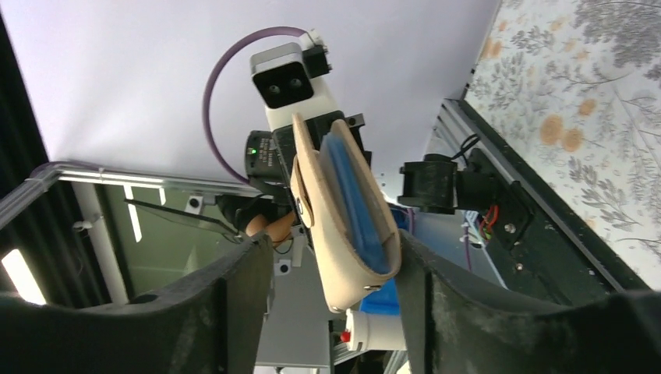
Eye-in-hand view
Query: Tell me how far into the scene the surface at [351, 68] sits, measured from the camera. In inches, please.
Result: 28.6 in
Query: I'd like to know how much farther the surface at [15, 282] is than the surface at [539, 269] from where the camera is. In inches, please.
Result: 68.6 in
Query: Estimate the extra distance from the camera to the surface at [311, 19] compared with the surface at [577, 118]. In inches, please.
Result: 10.7 in
Query: What depth would a depth sensor at the camera report for the surface at [385, 42], in inches?
Result: 27.5 in
Query: distance camera the surface at [574, 76]
In inches, please.
Result: 16.0 in
Query: Measure the surface at [311, 19] to the surface at [351, 68], straight line. In inches, please.
Result: 5.1 in
